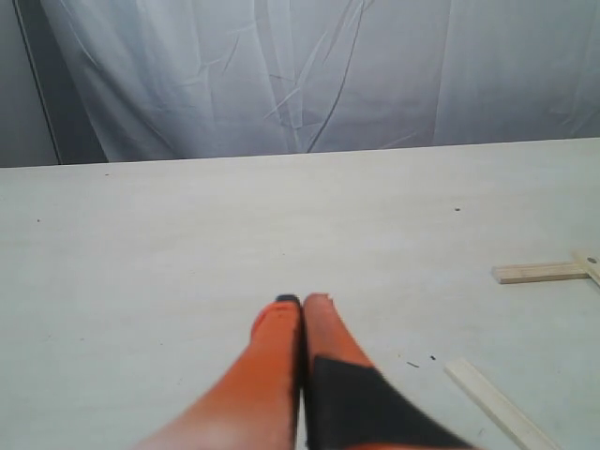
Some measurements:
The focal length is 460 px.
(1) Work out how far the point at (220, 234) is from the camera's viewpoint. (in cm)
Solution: approx. 50 cm
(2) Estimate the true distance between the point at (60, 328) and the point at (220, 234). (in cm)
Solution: approx. 18 cm
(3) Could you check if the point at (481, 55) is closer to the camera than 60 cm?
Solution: no
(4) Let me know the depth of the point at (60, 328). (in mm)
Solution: approx. 380 mm
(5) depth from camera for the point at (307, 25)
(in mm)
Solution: approx. 729 mm
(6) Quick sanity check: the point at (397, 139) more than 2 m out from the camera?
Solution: no
